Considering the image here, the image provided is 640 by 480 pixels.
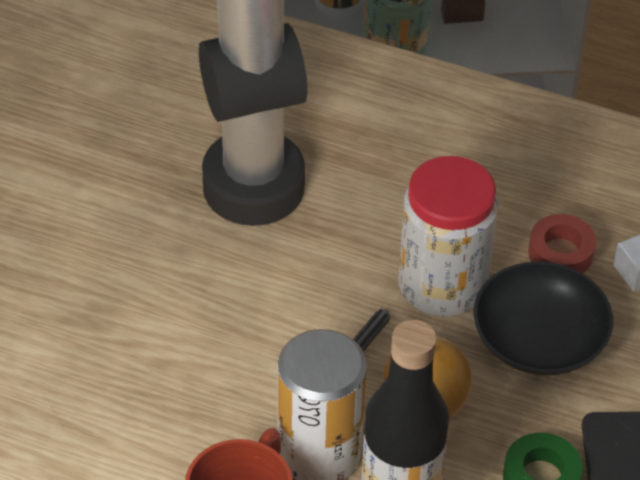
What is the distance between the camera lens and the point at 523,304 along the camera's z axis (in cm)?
173.6

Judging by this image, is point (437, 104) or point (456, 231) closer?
point (456, 231)

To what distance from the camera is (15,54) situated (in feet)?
6.292

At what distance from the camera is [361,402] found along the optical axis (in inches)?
61.67

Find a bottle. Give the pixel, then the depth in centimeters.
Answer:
(407,412), 146.4 centimeters

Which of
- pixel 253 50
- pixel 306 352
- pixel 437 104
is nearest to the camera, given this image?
pixel 306 352

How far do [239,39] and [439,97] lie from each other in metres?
0.301

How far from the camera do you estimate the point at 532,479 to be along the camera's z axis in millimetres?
1608

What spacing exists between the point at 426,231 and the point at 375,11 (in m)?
1.038

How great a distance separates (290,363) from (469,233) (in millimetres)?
199

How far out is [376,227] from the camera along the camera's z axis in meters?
1.793

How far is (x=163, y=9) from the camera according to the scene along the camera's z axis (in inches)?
77.13

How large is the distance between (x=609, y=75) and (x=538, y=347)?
5.195 ft

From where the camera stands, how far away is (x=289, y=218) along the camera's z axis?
70.77 inches

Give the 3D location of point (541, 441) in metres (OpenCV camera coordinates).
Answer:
(0.173, 0.157, 1.631)

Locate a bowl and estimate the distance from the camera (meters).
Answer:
[543, 318], 1.728 meters

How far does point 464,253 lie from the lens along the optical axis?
166.5 cm

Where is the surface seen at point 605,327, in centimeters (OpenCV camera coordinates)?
(23.3, 7.1, 170.1)

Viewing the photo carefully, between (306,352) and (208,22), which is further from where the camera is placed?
(208,22)
